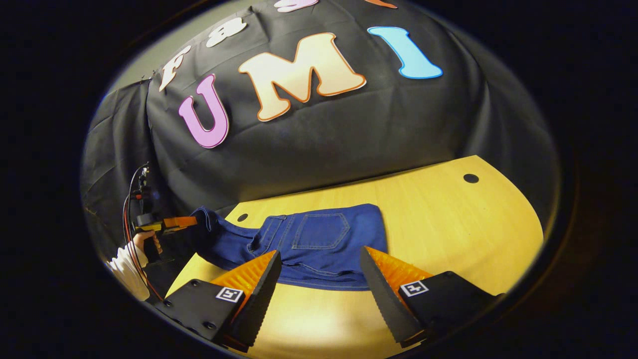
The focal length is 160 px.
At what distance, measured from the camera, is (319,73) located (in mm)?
366

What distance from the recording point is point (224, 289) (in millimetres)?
63

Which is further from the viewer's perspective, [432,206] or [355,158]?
[355,158]

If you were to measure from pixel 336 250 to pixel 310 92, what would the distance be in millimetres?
480

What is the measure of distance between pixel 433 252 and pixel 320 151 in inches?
17.76

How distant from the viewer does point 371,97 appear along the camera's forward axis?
383mm

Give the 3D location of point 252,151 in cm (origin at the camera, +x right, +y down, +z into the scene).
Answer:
(-24.2, -13.2, 52.9)

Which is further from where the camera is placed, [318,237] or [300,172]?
[300,172]

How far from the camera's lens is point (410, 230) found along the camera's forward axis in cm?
31.7

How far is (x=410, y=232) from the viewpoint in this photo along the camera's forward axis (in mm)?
310

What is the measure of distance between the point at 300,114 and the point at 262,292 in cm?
48.6

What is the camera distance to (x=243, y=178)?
0.607 metres

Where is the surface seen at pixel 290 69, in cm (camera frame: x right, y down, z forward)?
(-8.9, -39.4, 36.2)

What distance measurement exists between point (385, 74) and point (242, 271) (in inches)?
21.91

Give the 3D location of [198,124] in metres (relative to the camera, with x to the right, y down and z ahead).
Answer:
(-0.500, -0.274, 0.472)

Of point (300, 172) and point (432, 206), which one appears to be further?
point (300, 172)

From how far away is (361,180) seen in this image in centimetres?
57.5

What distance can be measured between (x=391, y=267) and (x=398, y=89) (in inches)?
19.61

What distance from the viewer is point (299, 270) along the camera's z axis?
306 mm

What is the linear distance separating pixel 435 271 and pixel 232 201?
2.693ft

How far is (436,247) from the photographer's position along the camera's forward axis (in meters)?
0.245
